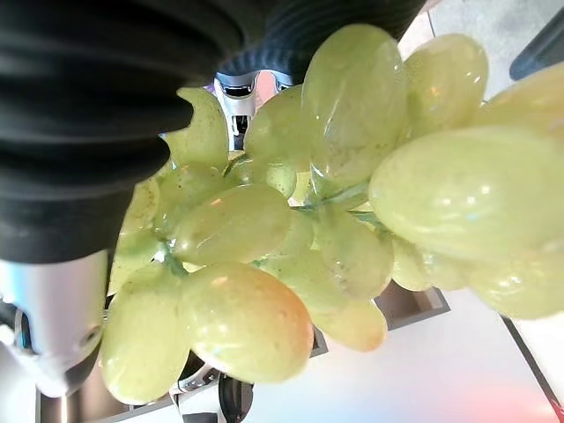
Weighing the surface at [227, 45] against the surface at [456, 287] for camera distance, the nearer is the surface at [227, 45].
The surface at [111, 220] is at a depth of 6.2 cm.
Measured in 3D, the distance from the surface at [456, 287] to the surface at [461, 280] is 0.6 cm.
As far as I can tell, the surface at [258, 278] is 7.9 cm from the camera.
Measured in 3D, the distance from the surface at [258, 278] to the surface at [246, 370] is 2.4 cm.
In this image, the depth of the surface at [461, 280] is roughly 8.3 cm.
Straight-line distance, the surface at [42, 311] to the surface at [227, 45]: 7.2 cm.
Seen from the camera, the surface at [246, 370] lies at a depth of 7.5 cm.
